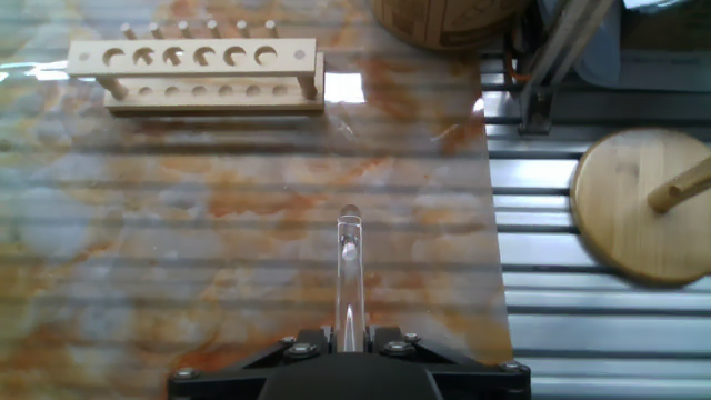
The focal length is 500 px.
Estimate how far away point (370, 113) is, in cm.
54.6
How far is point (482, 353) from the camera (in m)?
0.471
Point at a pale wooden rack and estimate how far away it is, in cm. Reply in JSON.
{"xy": [248, 76], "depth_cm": 47.7}
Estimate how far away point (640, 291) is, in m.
0.484
